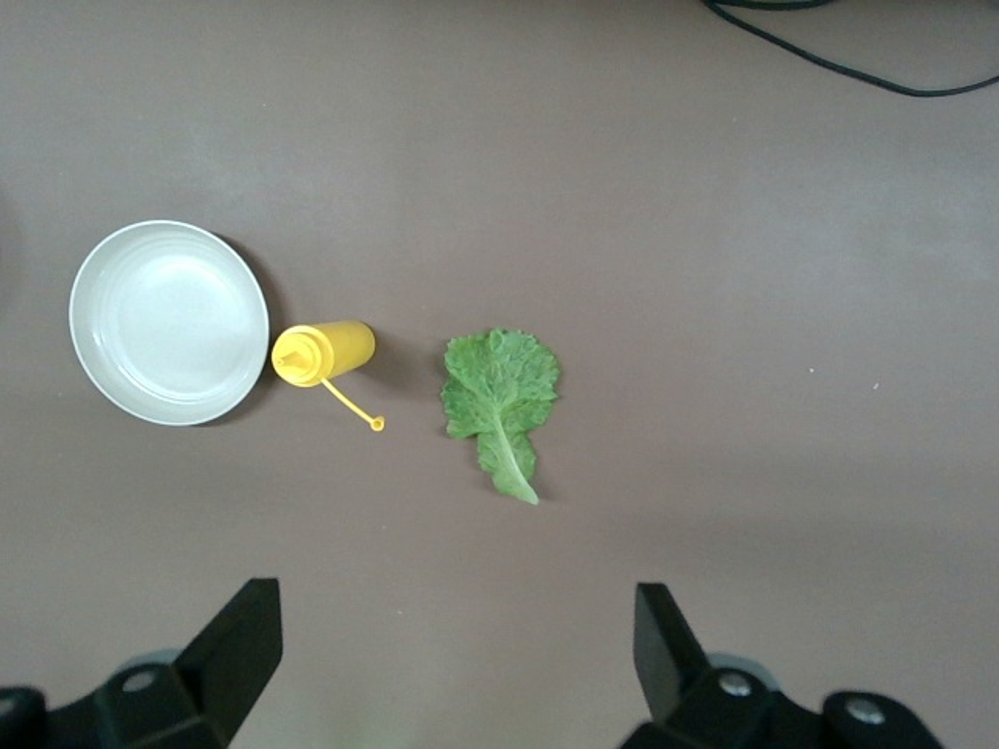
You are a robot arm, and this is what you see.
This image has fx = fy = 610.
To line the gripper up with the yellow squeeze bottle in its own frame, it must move 4.2 centimetres up.
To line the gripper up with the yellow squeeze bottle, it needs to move 13.5 centimetres to the left.
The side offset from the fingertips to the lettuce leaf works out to 0.9 centimetres to the right.
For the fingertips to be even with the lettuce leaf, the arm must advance 42.5 centimetres.
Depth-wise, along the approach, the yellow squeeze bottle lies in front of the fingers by 30.7 centimetres.
